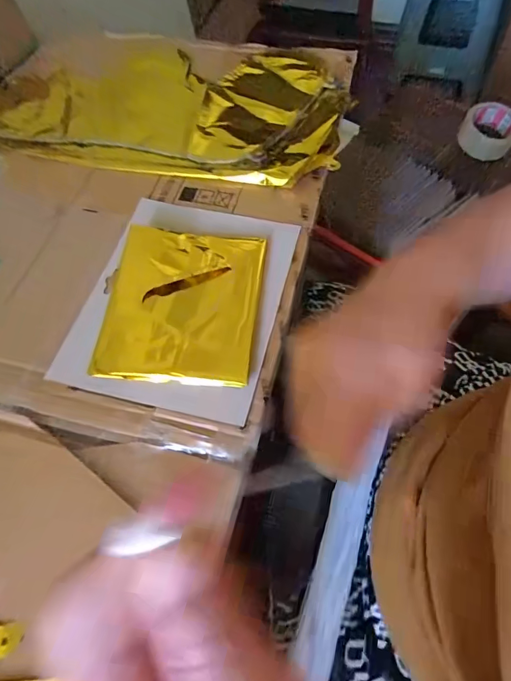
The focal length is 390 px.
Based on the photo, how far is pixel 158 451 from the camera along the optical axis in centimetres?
30.5

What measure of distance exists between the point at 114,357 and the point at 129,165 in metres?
0.230

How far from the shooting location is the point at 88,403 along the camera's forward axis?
32.5 cm

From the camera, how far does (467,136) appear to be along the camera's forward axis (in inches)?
25.82

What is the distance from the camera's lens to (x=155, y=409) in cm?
31.6

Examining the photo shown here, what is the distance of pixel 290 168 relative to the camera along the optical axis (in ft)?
1.279

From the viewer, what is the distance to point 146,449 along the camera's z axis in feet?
1.009

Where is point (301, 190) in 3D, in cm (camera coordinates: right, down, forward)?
(4.7, -15.4, 38.7)

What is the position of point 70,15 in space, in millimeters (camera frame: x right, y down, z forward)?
(-265, -469, 553)

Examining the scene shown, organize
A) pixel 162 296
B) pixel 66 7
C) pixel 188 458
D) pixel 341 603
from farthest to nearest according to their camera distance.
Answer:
pixel 66 7, pixel 341 603, pixel 162 296, pixel 188 458

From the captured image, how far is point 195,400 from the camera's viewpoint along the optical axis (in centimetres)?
31.2

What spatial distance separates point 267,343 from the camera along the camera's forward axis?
324 mm

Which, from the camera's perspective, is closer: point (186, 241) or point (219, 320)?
point (219, 320)

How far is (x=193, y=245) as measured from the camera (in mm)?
359

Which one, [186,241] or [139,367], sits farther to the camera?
[186,241]

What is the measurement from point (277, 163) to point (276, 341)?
0.198 meters

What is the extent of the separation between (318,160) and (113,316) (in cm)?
25.0

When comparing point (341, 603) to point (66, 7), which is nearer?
point (341, 603)

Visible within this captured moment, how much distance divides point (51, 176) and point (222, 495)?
383 millimetres

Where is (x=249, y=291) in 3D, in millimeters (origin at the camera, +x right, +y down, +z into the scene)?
(-4, -44, 338)

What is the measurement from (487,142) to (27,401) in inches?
31.43

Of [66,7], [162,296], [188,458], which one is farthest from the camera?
[66,7]

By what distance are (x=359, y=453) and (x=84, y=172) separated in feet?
1.369
